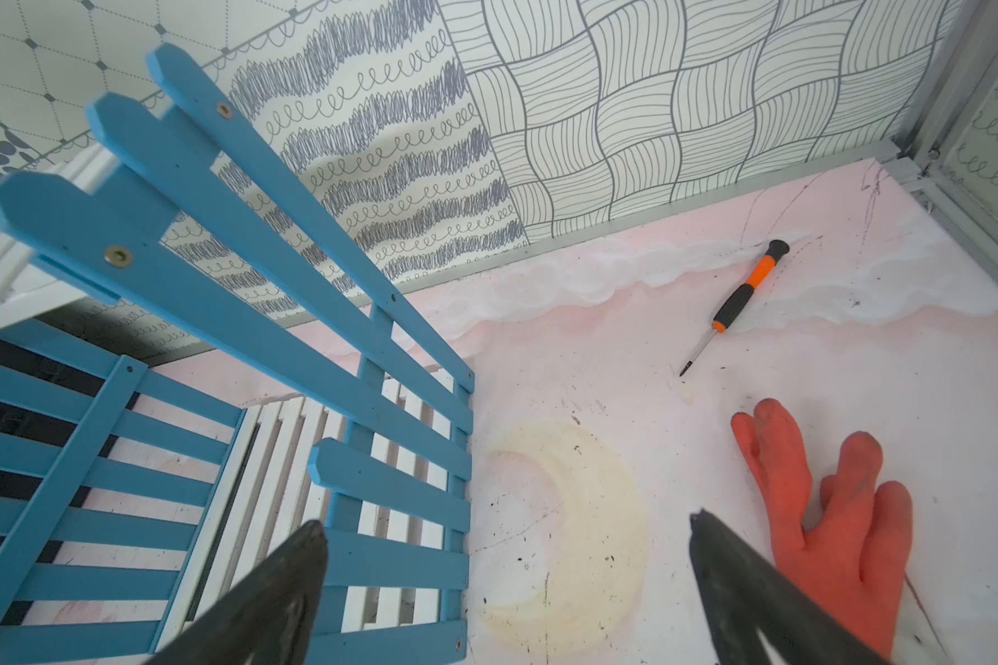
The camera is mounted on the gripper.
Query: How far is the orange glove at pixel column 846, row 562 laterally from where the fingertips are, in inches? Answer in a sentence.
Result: The left-right offset of the orange glove at pixel column 846, row 562 with respect to the end effector is 7.2 in right.
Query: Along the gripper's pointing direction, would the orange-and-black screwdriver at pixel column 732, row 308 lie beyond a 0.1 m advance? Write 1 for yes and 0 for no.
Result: 1
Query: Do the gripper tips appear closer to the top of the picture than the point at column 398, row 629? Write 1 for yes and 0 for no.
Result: 1.
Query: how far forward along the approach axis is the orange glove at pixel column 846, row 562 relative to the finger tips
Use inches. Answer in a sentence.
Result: The gripper's remaining advance to be level with the orange glove at pixel column 846, row 562 is 2.5 in.
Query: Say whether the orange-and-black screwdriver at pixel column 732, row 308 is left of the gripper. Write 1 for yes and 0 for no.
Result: 0
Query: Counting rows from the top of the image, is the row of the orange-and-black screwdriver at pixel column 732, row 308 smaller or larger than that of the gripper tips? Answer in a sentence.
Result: The row number is smaller for the orange-and-black screwdriver at pixel column 732, row 308.
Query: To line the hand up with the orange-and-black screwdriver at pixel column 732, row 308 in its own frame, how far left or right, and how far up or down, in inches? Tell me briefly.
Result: Move 7.4 in right and 1.5 in down.
